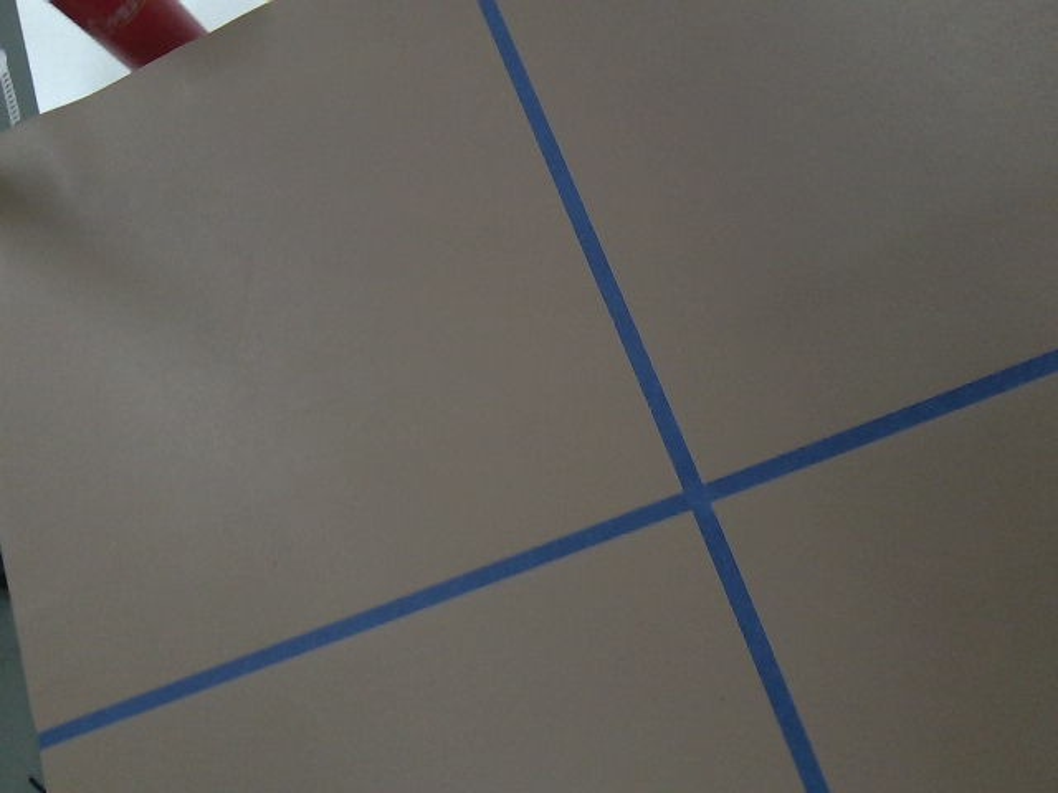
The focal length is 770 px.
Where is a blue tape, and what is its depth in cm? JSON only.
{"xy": [673, 504], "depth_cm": 37.6}
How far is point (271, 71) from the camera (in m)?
0.475
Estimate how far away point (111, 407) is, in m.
0.454
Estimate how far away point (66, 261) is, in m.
0.481
